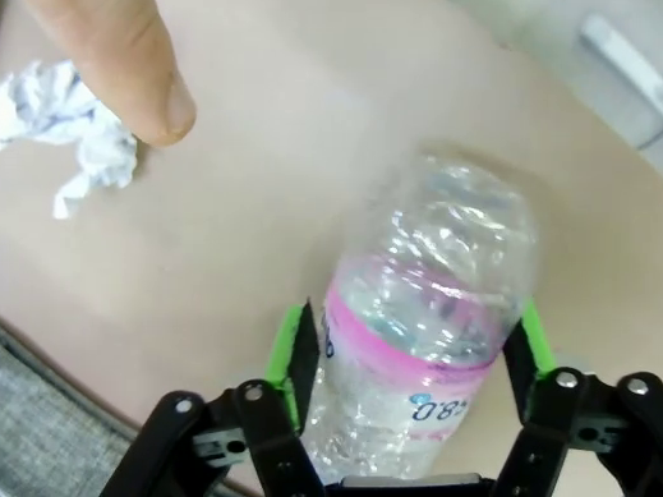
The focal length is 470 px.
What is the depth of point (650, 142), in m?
0.994
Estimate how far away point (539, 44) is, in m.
0.953
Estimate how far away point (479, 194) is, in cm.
13.2
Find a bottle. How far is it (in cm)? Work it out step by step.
Position in the image: (431, 290)
Endpoints: (329, 290), (489, 365)
Span in pixels = sqrt((489 - 329)**2 + (365 - 290)**2) = 177 px
True span ~ 5.1 cm
Depth = focal length * true span / span in pixels = 470 * 5.1 / 177 = 13.5 cm
